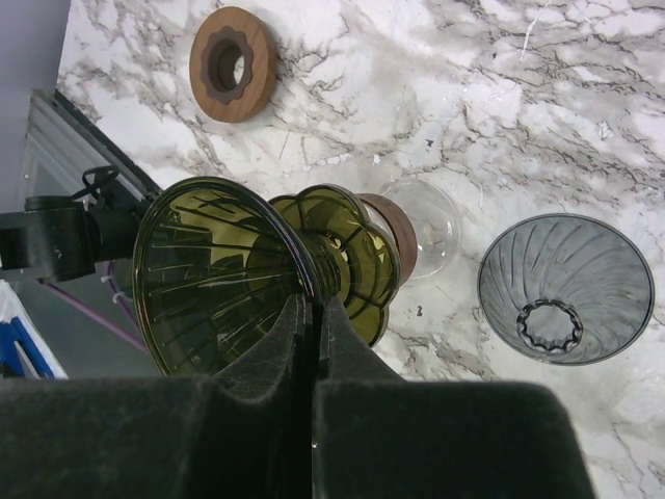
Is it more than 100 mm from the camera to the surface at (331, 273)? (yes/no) yes
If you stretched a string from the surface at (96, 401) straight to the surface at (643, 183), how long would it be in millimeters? 311
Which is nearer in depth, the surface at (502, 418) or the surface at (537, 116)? surface at (502, 418)
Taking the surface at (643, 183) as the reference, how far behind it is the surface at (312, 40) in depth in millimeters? 101
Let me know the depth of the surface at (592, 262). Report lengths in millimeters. 271
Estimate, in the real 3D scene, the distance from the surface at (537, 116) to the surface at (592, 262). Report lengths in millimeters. 105
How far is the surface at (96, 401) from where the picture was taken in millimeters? 32
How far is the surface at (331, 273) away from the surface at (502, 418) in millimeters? 141
